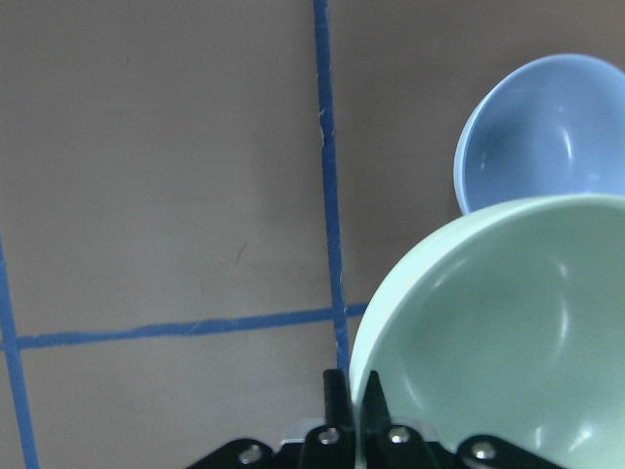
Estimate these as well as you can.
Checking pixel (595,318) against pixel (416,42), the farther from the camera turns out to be pixel (416,42).
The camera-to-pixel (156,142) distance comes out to 31.8 cm.
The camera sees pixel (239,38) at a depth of 31.3 cm.
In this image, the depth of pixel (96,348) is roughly 33.6 cm.
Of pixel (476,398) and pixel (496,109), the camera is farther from pixel (496,109).
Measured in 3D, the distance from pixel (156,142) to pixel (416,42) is 19.7 cm.
